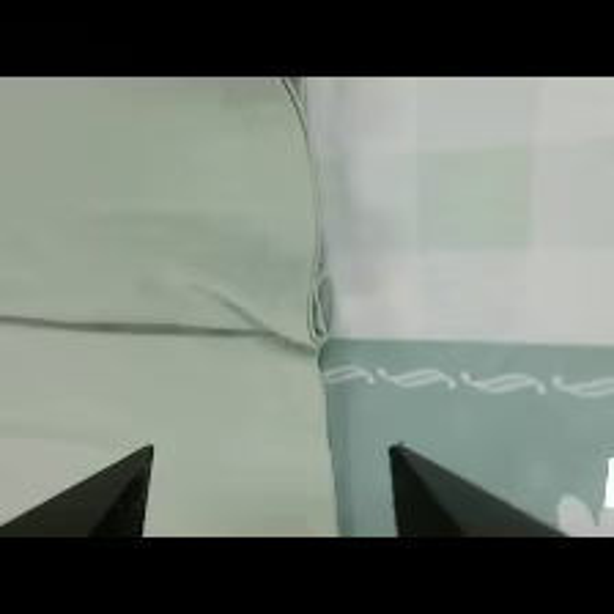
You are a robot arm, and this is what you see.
- distance from camera to the surface at x=132, y=472: 17.2 cm
- the surface at x=300, y=349 z distance from camera: 31.4 cm
- d(the surface at x=300, y=349, the surface at x=154, y=516): 17.0 cm
